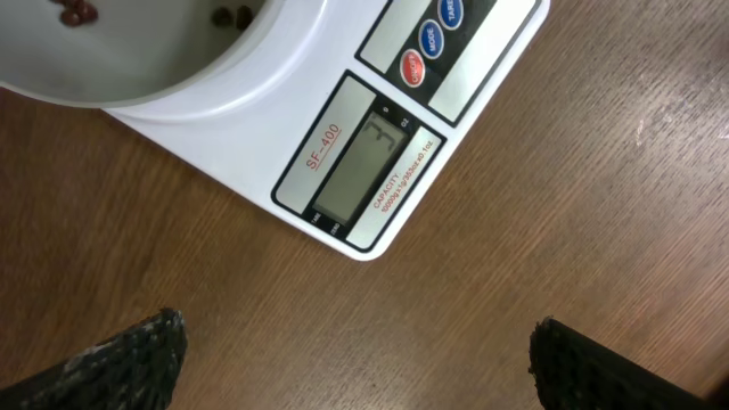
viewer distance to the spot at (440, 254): 200 mm
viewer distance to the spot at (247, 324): 209 mm
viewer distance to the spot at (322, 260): 201 mm
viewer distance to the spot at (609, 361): 71 mm
